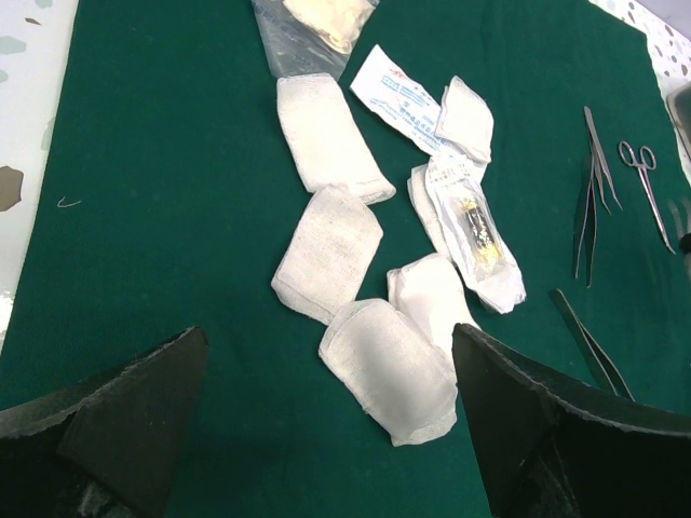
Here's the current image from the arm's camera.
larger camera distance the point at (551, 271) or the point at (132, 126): The point at (551, 271).
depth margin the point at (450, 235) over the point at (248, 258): 6.4 cm.
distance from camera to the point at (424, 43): 32.4 cm.
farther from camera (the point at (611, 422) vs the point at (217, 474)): The point at (217, 474).
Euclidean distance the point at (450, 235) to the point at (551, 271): 10.2 cm.
